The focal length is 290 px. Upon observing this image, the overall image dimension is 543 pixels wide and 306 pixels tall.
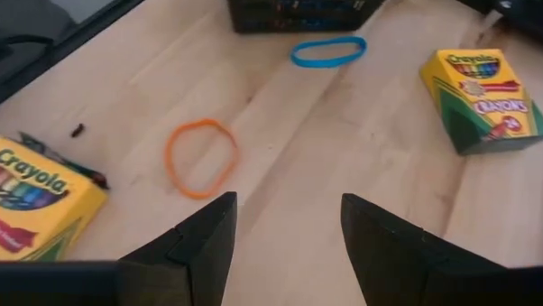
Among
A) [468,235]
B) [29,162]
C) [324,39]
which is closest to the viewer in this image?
[29,162]

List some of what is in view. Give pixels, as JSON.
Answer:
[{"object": "orange rubber band", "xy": [200, 157]}, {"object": "blue band", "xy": [328, 51]}]

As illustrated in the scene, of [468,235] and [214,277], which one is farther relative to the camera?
[468,235]

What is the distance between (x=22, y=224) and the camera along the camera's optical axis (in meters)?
0.16

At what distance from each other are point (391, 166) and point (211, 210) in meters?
0.19

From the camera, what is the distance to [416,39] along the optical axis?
31.2 cm

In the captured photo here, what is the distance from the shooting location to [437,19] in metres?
0.33

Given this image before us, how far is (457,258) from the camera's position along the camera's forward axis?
0.200ft

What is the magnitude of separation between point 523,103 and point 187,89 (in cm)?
29.2

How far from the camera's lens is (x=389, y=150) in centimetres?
24.8

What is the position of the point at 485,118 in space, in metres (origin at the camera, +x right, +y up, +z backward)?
(0.177, 0.028, -0.242)

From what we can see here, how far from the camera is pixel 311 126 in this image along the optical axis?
0.25 metres

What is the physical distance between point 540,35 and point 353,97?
0.785 feet

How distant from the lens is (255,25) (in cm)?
27.1

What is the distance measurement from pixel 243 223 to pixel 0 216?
0.14 m

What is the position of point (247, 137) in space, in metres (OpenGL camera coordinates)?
(-0.019, 0.012, -0.234)

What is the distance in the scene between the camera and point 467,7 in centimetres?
35.0

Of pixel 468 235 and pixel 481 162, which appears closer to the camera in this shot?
pixel 468 235
